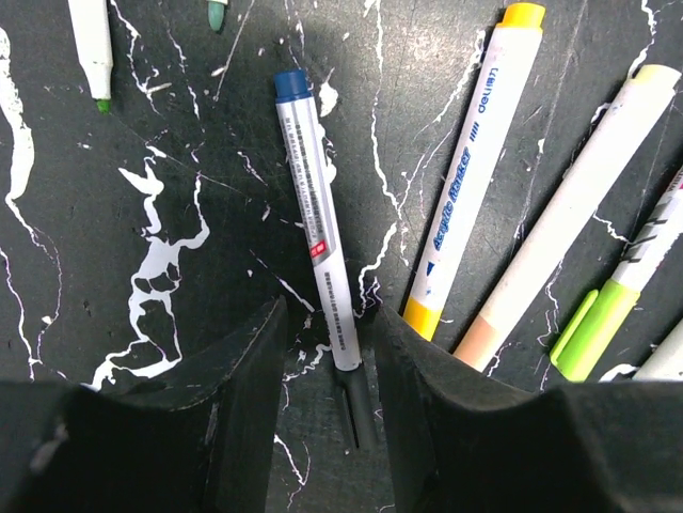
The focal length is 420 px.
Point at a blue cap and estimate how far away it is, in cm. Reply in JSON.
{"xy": [290, 82], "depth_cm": 11.4}
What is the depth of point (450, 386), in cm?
7.6
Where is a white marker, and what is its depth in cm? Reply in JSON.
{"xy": [515, 40], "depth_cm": 11.2}
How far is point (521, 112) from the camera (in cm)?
12.8
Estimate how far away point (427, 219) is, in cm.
14.0
